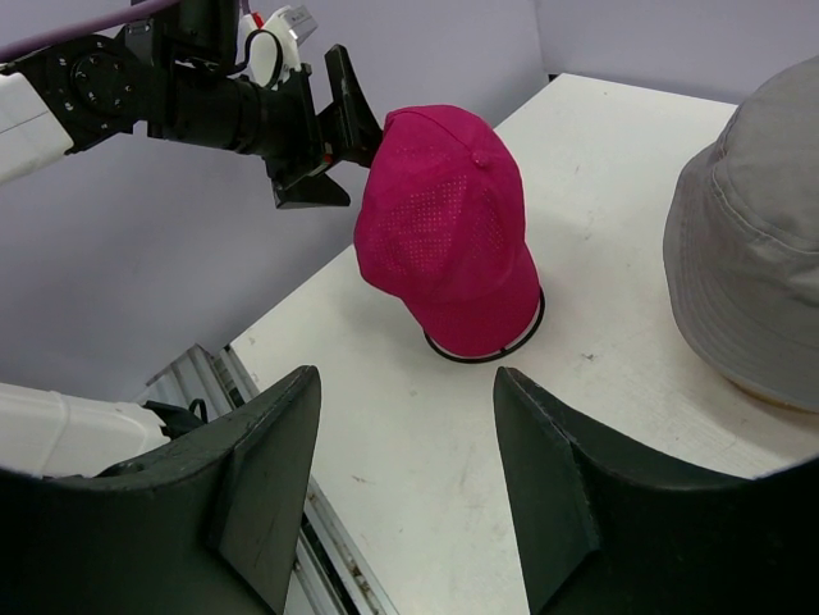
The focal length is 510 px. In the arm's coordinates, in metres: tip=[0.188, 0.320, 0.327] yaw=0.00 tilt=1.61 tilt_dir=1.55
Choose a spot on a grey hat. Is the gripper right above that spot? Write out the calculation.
Grey hat: pixel (740, 246)
Where the gripper would land: (572, 605)
Error right in the image ≈ 0.162 m
Error up in the image ≈ 0.146 m
Image right, in the arm's axes = (cos(yaw), sin(yaw)) = (cos(0.00), sin(0.00)) = (1.000, 0.000)
Image up, in the arm's axes = (-sin(yaw), cos(yaw)) = (0.000, 1.000)
Move = error right · image right + error up · image up = 0.162 · (1.000, 0.000) + 0.146 · (0.000, 1.000) = (0.162, 0.146) m
New position = tip + move = (0.188, 0.320) + (0.162, 0.146) = (0.350, 0.466) m
Length of the move = √(0.162² + 0.146²) = 0.218 m
Lined up (within 0.02 m)? 0.218 ≥ 0.02, so no
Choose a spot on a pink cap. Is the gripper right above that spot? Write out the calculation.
Pink cap: pixel (442, 223)
Where the gripper would land: (572, 605)
Error right in the image ≈ -0.022 m
Error up in the image ≈ 0.238 m
Image right, in the arm's axes = (cos(yaw), sin(yaw)) = (cos(0.00), sin(0.00)) = (1.000, 0.000)
Image up, in the arm's axes = (-sin(yaw), cos(yaw)) = (0.000, 1.000)
Move = error right · image right + error up · image up = -0.022 · (1.000, 0.000) + 0.238 · (0.000, 1.000) = (-0.022, 0.238) m
New position = tip + move = (0.188, 0.320) + (-0.022, 0.238) = (0.166, 0.558) m
Length of the move = √((-0.022)² + 0.238²) = 0.239 m
Lined up (within 0.02 m)? 0.239 ≥ 0.02, so no
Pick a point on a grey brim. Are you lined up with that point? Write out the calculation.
Grey brim: pixel (769, 364)
Where the gripper would land: (572, 605)
Error right in the image ≈ 0.172 m
Error up in the image ≈ 0.113 m
Image right, in the arm's axes = (cos(yaw), sin(yaw)) = (cos(0.00), sin(0.00)) = (1.000, 0.000)
Image up, in the arm's axes = (-sin(yaw), cos(yaw)) = (0.000, 1.000)
Move = error right · image right + error up · image up = 0.172 · (1.000, 0.000) + 0.113 · (0.000, 1.000) = (0.172, 0.113) m
New position = tip + move = (0.188, 0.320) + (0.172, 0.113) = (0.360, 0.433) m
Length of the move = √(0.172² + 0.113²) = 0.206 m
Lined up (within 0.02 m)? 0.206 ≥ 0.02, so no
